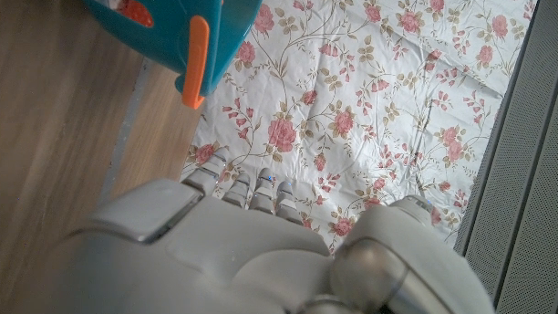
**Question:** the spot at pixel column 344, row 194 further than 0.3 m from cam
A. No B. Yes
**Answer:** B.

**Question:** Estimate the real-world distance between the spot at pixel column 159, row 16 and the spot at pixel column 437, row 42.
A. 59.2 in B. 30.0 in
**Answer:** B.

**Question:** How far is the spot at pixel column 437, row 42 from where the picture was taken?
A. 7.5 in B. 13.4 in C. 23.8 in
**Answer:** C.

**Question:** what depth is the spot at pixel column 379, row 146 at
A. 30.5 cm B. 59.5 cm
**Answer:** B.

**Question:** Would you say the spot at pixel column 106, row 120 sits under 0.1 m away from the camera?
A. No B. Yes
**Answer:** A.

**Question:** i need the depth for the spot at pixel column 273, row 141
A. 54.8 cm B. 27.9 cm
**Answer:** A.

